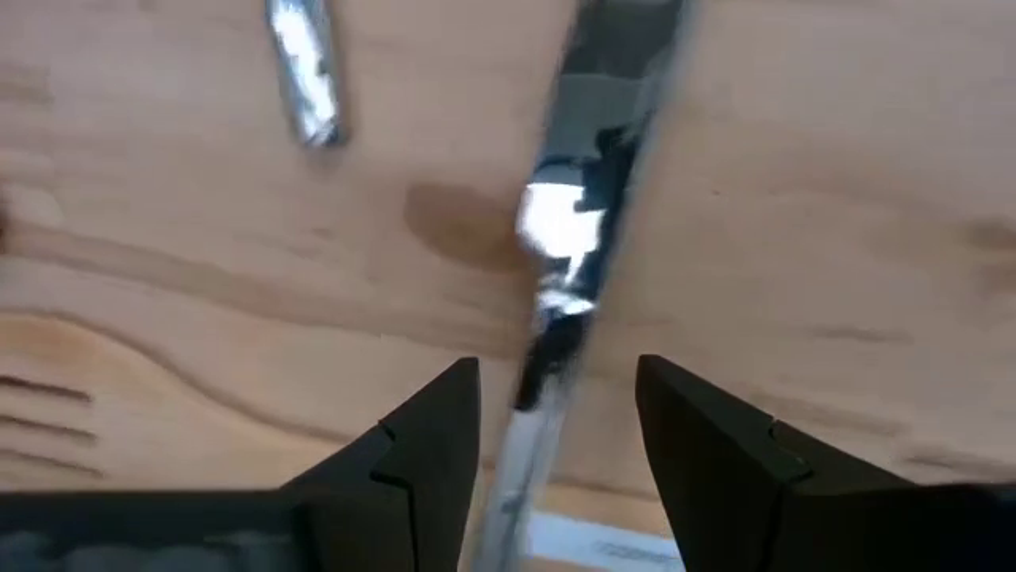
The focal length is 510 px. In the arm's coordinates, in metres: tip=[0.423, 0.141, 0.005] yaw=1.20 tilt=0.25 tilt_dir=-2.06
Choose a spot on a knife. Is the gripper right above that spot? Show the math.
Knife: pixel (565, 272)
Where the gripper would land: (568, 371)
Offset right in the image: about -0.002 m
Offset up in the image: about 0.022 m
Image right, in the arm's axes = (cos(yaw), sin(yaw)) = (cos(1.20), sin(1.20)) = (0.362, 0.932)
Image up, in the arm's axes = (-sin(yaw), cos(yaw)) = (-0.932, 0.362)
Move = offset right * image right + offset up * image up = -0.002 * (0.362, 0.932) + 0.022 * (-0.932, 0.362) = (-0.021, 0.006) m
Goal = tip + move = (0.423, 0.141) + (-0.021, 0.006) = (0.402, 0.147) m
Distance to move = sqrt((-0.021)^2 + 0.006^2) = 0.022 m
Lined up (within 0.02 m)? 0.022 >= 0.02, so no
